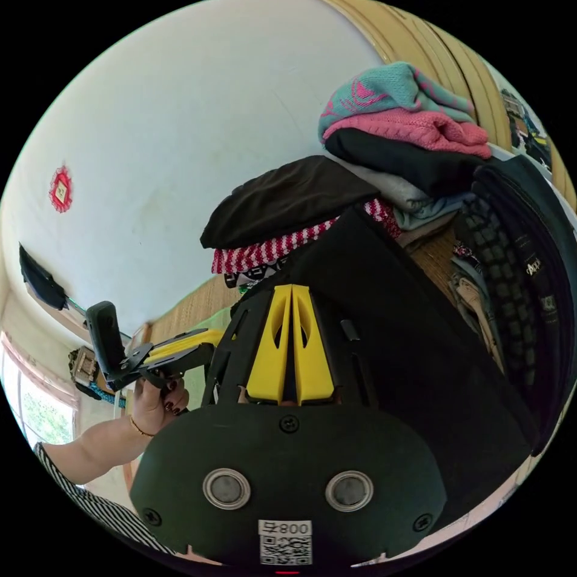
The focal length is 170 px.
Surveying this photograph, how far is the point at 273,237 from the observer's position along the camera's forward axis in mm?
212

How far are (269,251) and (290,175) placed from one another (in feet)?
0.559

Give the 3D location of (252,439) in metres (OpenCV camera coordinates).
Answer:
(-0.011, 0.045, 0.038)

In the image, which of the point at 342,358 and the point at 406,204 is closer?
the point at 342,358

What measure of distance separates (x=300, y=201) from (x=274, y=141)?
370 millimetres

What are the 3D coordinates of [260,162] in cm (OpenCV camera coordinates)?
(-8.7, -38.2, 42.9)

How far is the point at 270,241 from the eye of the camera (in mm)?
218

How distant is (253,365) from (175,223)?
651 millimetres

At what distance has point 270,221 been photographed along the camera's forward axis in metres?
0.201

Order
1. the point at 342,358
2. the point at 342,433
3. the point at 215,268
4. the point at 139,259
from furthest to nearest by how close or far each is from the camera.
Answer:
the point at 139,259 > the point at 215,268 > the point at 342,358 > the point at 342,433

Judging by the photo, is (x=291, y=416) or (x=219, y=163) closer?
(x=291, y=416)

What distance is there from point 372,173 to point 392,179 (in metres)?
0.054

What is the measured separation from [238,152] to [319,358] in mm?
560

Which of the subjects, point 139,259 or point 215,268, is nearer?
point 215,268

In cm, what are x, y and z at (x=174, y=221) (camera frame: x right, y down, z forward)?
(-41.2, -24.0, 50.3)

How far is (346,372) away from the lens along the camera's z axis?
6.3 cm

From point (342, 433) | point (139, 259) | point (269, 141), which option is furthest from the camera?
point (139, 259)

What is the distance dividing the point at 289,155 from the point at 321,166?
260mm

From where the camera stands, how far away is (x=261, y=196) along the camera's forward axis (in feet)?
0.767

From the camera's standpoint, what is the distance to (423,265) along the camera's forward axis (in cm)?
27.5

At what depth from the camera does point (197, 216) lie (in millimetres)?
514

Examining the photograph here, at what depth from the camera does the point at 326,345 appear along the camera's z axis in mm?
75

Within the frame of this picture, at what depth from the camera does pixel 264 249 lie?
215mm
